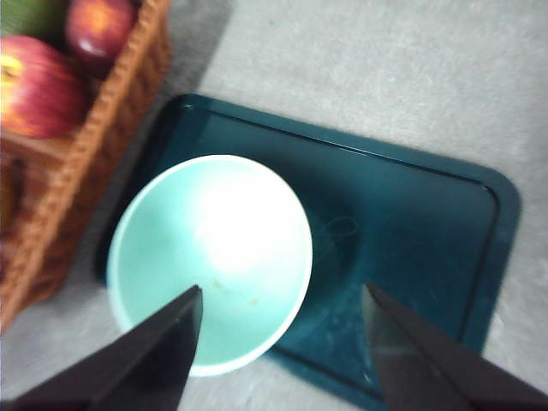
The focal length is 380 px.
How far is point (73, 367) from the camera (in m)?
0.08
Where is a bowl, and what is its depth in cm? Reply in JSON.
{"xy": [217, 223], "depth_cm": 26.9}
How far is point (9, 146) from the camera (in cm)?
34.0
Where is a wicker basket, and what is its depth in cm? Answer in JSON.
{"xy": [38, 254], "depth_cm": 24.3}
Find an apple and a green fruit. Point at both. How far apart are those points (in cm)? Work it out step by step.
Apple: at (44, 96), depth ~ 27.6 cm
Green fruit: at (38, 19), depth ~ 29.4 cm
Gap across the image ~ 6.7 cm
Depth gap = 29.4 - 27.6 = 1.8 cm
Total distance = sqrt(gap across the image**2 + depth gap**2) = sqrt(6.7**2 + 1.8**2) = 6.9 cm
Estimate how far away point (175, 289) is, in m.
0.26
